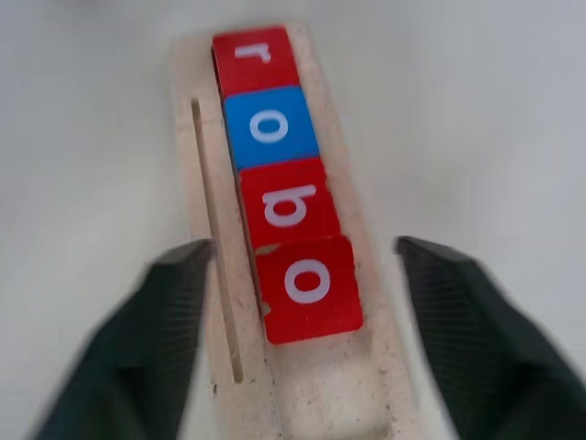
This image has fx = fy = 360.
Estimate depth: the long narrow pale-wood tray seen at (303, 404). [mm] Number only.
103

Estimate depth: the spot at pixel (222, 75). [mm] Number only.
132

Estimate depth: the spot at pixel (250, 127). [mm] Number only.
124

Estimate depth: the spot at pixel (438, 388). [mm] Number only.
80

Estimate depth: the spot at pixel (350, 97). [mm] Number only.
150

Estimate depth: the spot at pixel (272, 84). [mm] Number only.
131

